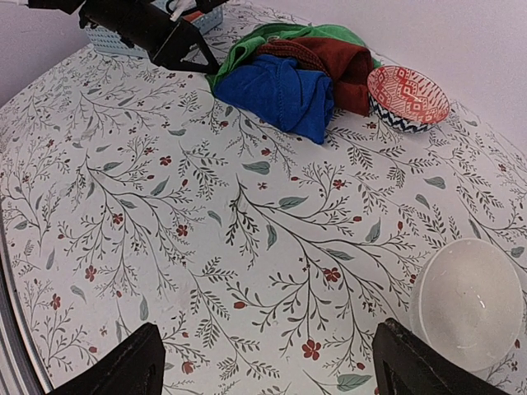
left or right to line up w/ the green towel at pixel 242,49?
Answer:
I'm going with left.
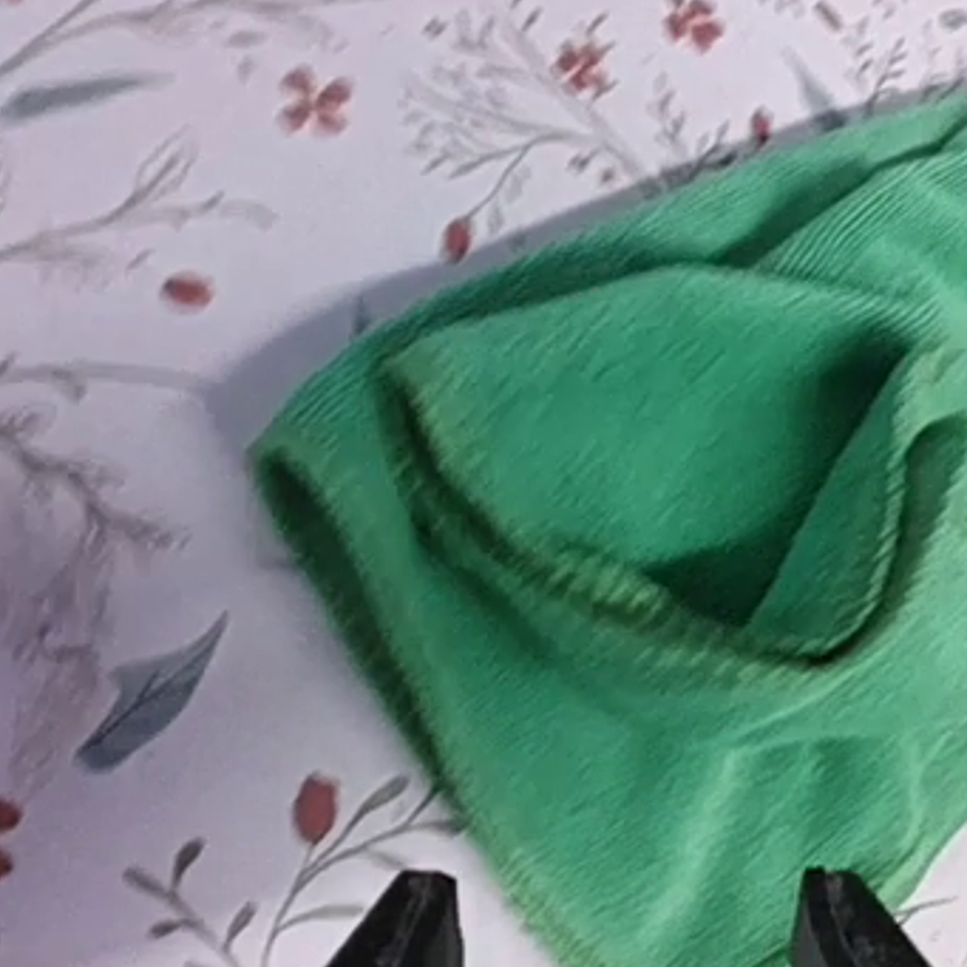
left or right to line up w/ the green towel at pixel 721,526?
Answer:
I'm going with right.
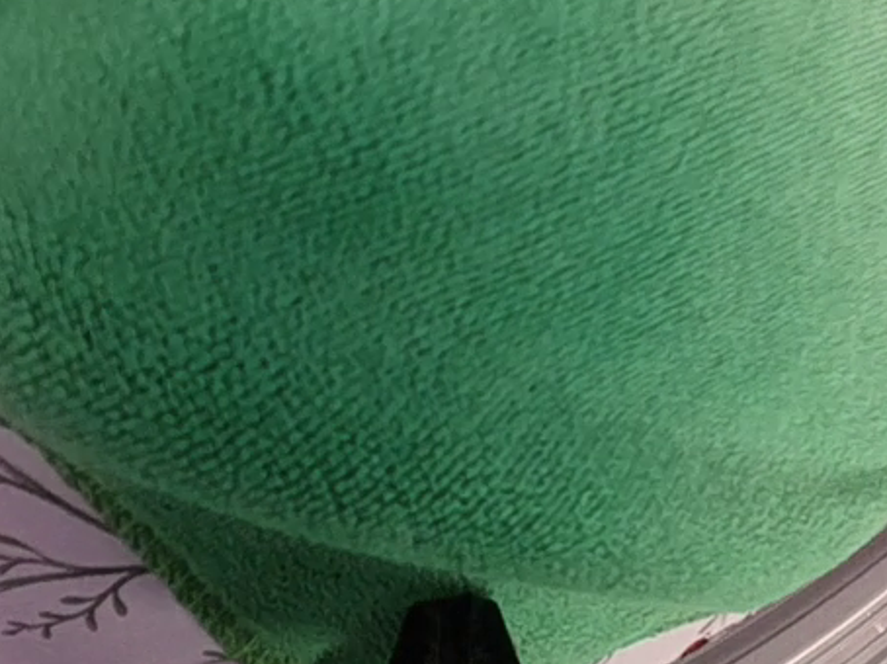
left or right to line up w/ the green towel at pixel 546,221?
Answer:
I'm going with right.
